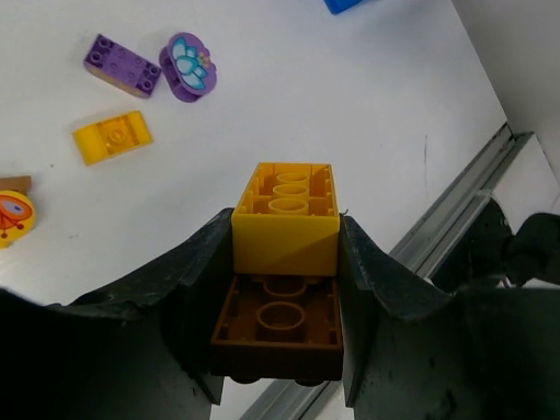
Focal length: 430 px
Which horizontal direction does the purple brick located at (122, 66) take toward the brown brick located at (276, 329) in this image, right or left?
Right
Would carrying the brown brick located at (276, 329) to the small yellow brick located at (114, 136) move it farther from the camera or closer to the camera?
Farther
To get to the small yellow brick located at (114, 136), what vertical direction in the photo does the purple brick located at (122, 66) need to move in?
Down
If the camera stays put, does the small yellow brick located at (114, 136) need to go right or left to end up horizontally centred?
Right
If the brown brick located at (276, 329) were slid to the small yellow brick located at (114, 136), which way would it move in the image, down or up?
Up
